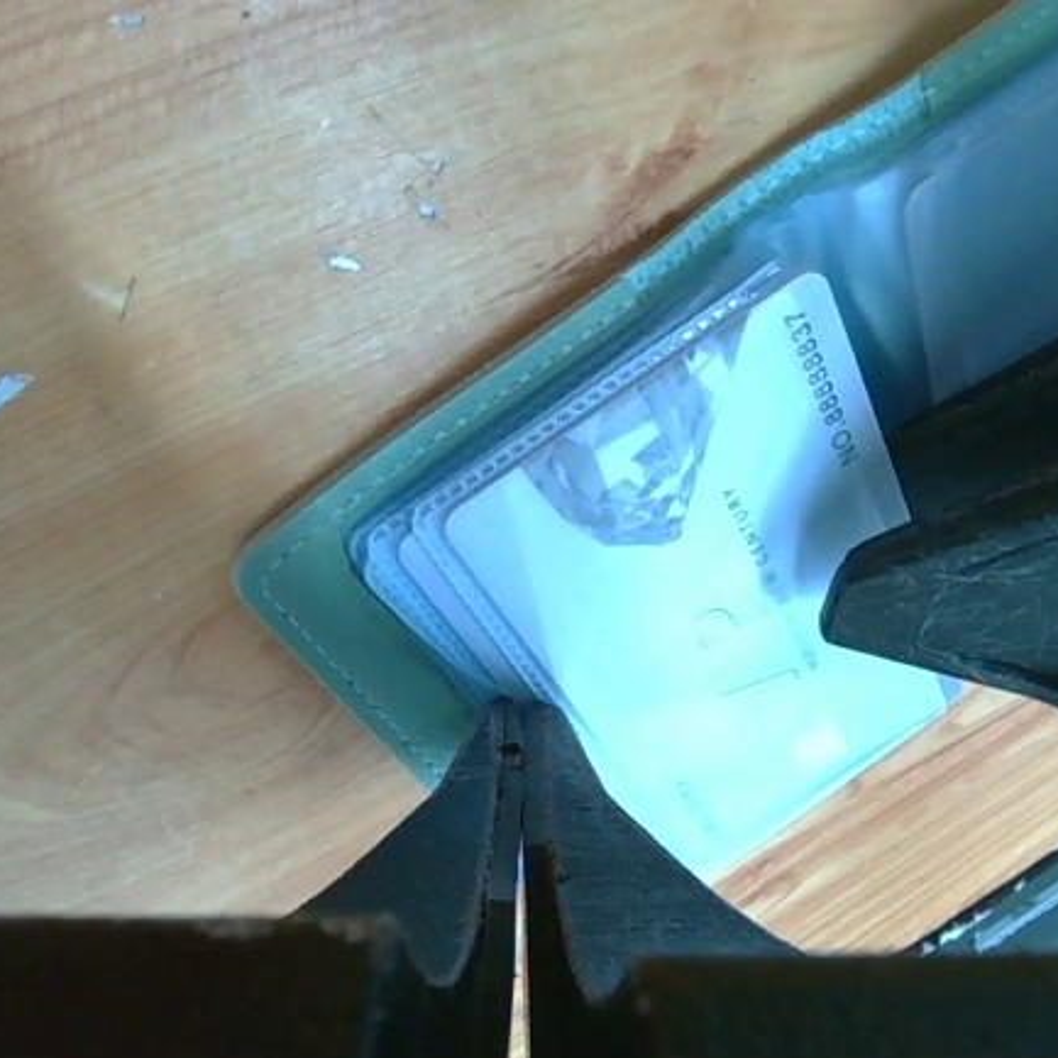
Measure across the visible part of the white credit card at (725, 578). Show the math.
Physical size ≈ 5.6 cm
Edges: (553, 699), (887, 465)
Size in the image = √((887 - 553)² + (699 - 465)²) = 408 px
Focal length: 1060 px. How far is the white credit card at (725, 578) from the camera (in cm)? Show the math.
Distance = focal length × physical size / size in the image = 1060 × 5.6 / 408 = 14.5 cm
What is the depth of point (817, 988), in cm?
3.2
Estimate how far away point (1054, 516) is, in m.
0.118
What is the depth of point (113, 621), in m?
0.120
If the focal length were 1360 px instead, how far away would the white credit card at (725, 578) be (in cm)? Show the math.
Distance = focal length × physical size / size in the image = 1360 × 5.6 / 408 = 18.7 cm
